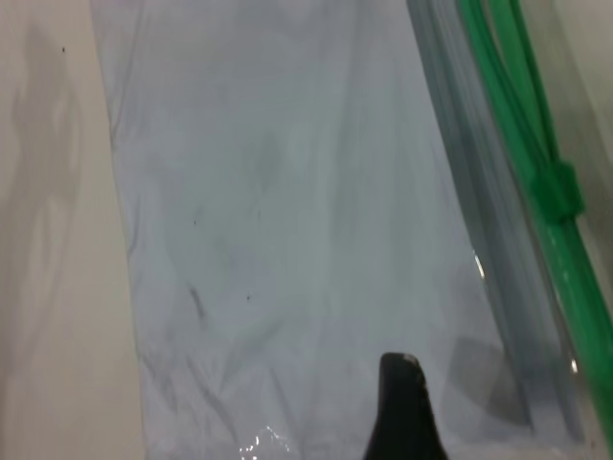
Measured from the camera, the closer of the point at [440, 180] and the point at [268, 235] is the point at [440, 180].
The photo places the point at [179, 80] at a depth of 10.7 in.
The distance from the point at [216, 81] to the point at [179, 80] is 1.3 in.
